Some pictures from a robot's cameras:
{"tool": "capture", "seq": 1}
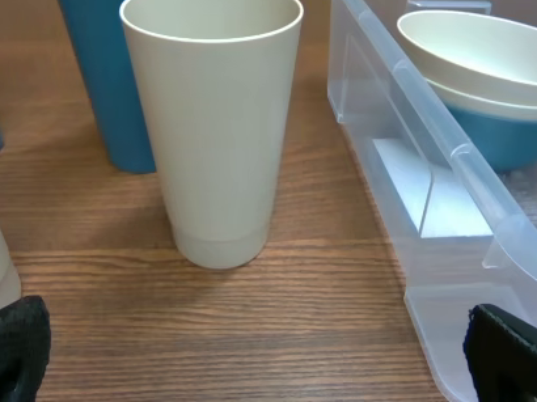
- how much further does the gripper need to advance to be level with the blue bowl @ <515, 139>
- 22.4 centimetres.
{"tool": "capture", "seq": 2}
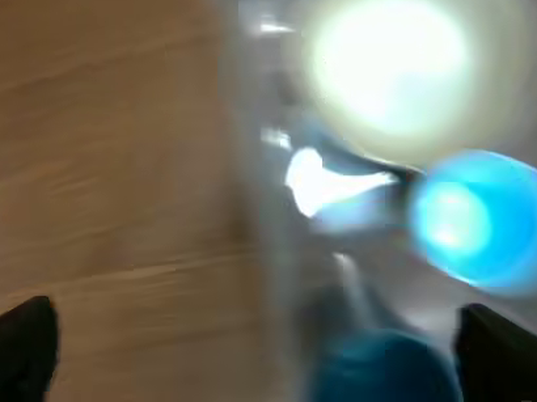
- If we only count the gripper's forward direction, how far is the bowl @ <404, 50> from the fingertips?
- 30.5 centimetres.
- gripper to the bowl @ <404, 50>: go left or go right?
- Right.
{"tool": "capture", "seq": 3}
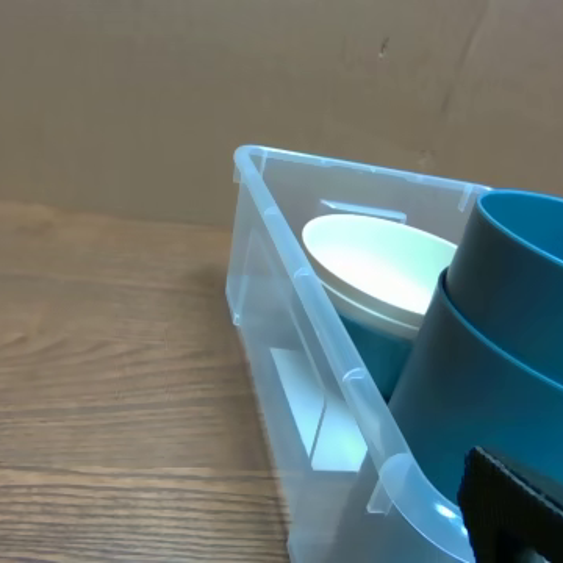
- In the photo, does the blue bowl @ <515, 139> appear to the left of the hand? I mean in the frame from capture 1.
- No.
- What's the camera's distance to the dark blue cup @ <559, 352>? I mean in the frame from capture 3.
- 14.1 centimetres.
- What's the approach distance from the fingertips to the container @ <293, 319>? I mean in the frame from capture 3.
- 18.2 centimetres.
